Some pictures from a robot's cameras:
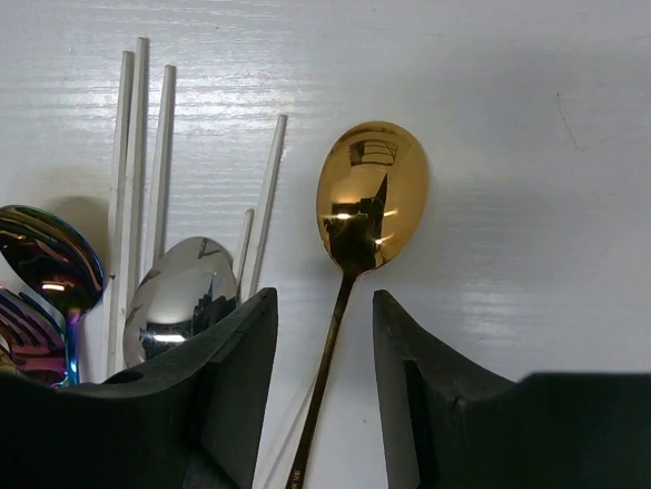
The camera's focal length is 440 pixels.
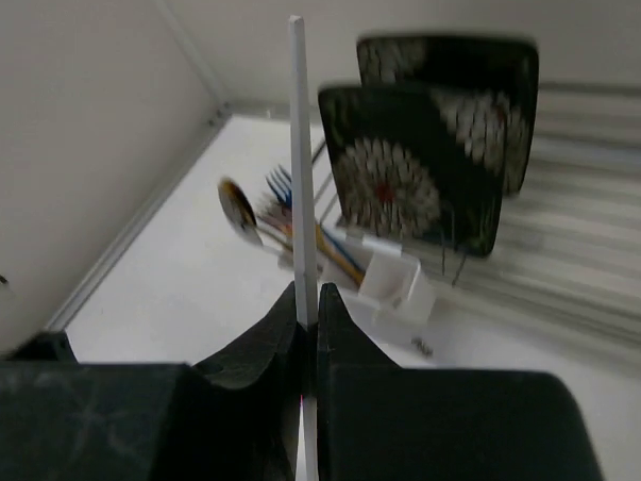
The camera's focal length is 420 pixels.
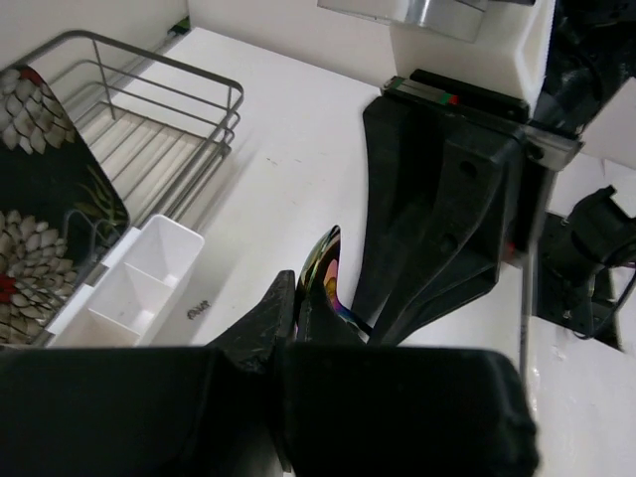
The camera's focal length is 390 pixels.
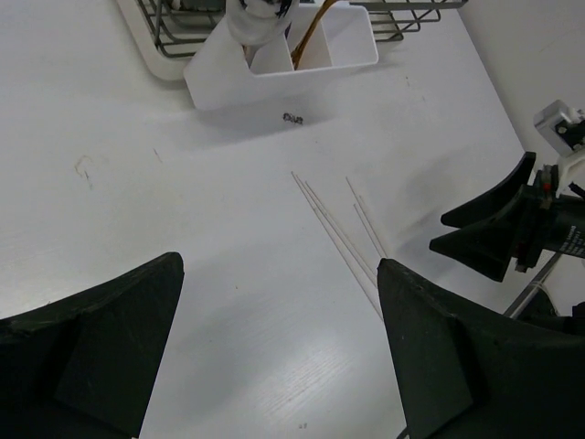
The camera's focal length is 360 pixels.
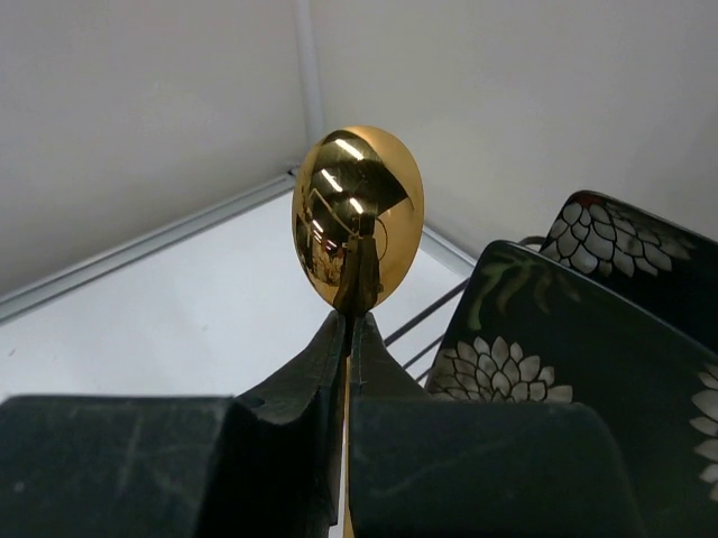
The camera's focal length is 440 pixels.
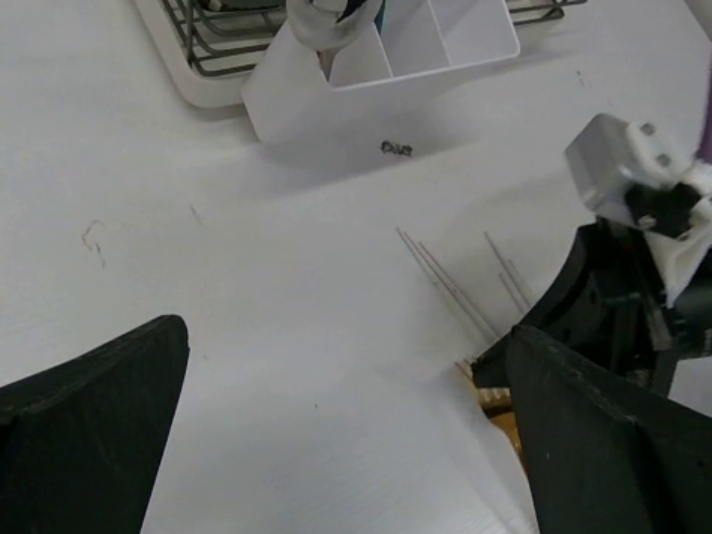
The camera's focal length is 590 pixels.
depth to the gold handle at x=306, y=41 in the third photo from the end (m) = 0.299
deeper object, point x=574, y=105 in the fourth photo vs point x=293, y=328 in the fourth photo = point x=574, y=105 in the fourth photo
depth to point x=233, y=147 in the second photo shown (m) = 0.818
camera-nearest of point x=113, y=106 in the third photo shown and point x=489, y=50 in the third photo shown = point x=489, y=50 in the third photo shown
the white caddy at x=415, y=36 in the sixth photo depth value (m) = 0.354
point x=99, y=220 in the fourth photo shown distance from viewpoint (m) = 0.300
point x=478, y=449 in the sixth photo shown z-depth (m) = 0.411
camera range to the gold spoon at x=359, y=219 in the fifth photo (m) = 0.124
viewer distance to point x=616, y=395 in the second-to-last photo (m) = 0.242
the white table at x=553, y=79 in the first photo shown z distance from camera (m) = 0.153
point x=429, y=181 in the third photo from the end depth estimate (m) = 0.551
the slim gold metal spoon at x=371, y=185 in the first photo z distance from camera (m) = 0.155
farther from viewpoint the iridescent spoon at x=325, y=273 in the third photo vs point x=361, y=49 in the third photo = point x=361, y=49 in the third photo
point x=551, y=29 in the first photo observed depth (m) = 0.149
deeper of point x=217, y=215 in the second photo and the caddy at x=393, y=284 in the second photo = point x=217, y=215 in the second photo
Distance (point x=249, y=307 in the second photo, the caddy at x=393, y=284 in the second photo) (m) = 0.259
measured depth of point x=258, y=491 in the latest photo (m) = 0.343
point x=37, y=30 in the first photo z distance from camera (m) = 0.160
